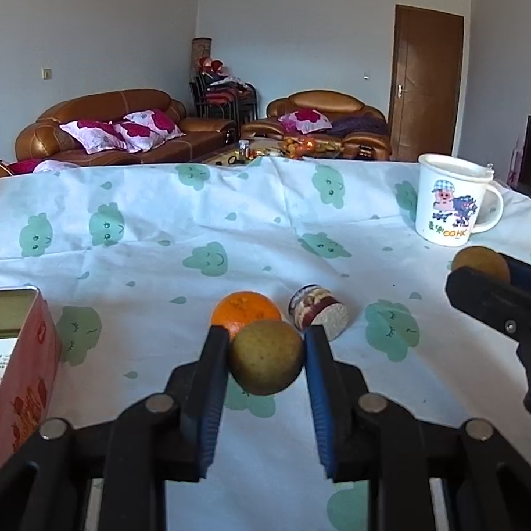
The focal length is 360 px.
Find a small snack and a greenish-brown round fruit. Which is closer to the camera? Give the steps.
Small snack: at (313, 304), depth ≈ 23.9 cm
Greenish-brown round fruit: at (265, 356), depth ≈ 10.5 cm
Compare the depths: 10.5 < 23.9
Closer to the camera: greenish-brown round fruit
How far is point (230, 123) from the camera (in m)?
3.636
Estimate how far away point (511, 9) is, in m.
2.259
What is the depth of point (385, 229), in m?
0.434
